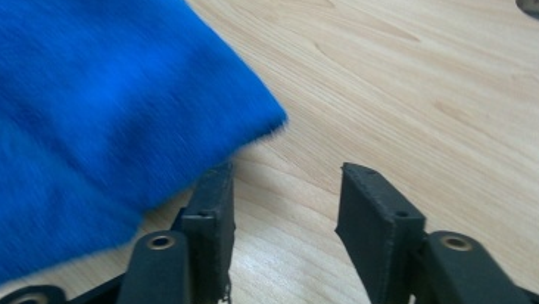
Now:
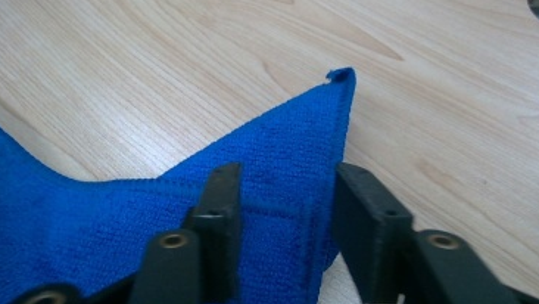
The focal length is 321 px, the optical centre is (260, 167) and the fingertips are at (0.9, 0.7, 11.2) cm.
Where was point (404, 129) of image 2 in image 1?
[423, 83]
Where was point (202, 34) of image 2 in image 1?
[269, 27]
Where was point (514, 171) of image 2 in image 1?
[510, 109]
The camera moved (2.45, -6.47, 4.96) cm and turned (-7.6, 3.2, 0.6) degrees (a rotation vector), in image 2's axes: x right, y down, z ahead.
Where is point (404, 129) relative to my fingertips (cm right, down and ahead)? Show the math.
Match in image 1: (423, 83)
Lens distortion: small
Corrected for the turn = (423, 83) rotated by (7.6, -3.2, -0.6) degrees = (407, 37)
Disparity in y = 37 - 129 = -92 px
Pixels from centre = 37 - 167 = -130 px
Depth = (focal length * move down - pixels from centre * move ahead) / disparity = (321 * (-6.47) - (-130) * 4.96) / (-92) = (-2076.87 - (-644.8)) / (-92) = -1432.07 / (-92) = 15.6 cm
Right of the camera = (x - centre x) * depth / focal length = (404 - 260) * 15.6 / 321 = 7.0 cm
Down from the camera = (y - centre y) * depth / focal length = (129 - 167) * 15.6 / 321 = -1.8 cm
From the fingertips = (right, down, depth) - fingertips = (7.0, -1.8, 15.6) - (0.9, 0.7, 11.2) = (6.1, -2.5, 4.4) cm
Is that point where the fingertips would close? no
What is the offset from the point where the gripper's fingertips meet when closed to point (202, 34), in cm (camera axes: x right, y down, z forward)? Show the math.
Match in image 1: (269, 27)
Lens distortion: small
Corrected for the turn = (269, 27) rotated by (7.6, -3.2, -0.6) degrees = (249, -27)
Disparity in y = -27 - 34 = -61 px
Pixels from centre = -27 - 167 = -194 px
Depth = (focal length * move down - pixels from centre * move ahead) / disparity = (321 * (-6.47) - (-194) * 4.96) / (-61) = (-2076.87 - (-962.24)) / (-61) = -1114.63 / (-61) = 18.3 cm
Right of the camera = (x - centre x) * depth / focal length = (202 - 260) * 18.3 / 321 = -3.3 cm
Down from the camera = (y - centre y) * depth / focal length = (34 - 167) * 18.3 / 321 = -7.6 cm
From the fingertips = (right, down, depth) - fingertips = (-3.3, -7.6, 18.3) - (0.9, 0.7, 11.2) = (-4.2, -8.3, 7.1) cm
Is that point where the fingertips would close? no
